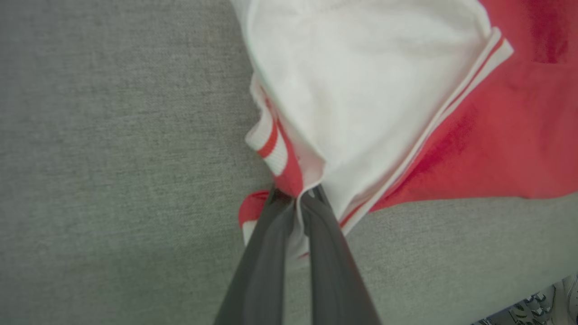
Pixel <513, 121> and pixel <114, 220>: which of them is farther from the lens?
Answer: Pixel <513, 121> is the farther one.
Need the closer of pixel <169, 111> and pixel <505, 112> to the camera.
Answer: Pixel <169, 111>, it seems.
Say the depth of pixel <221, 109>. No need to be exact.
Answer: About 0.10 metres.
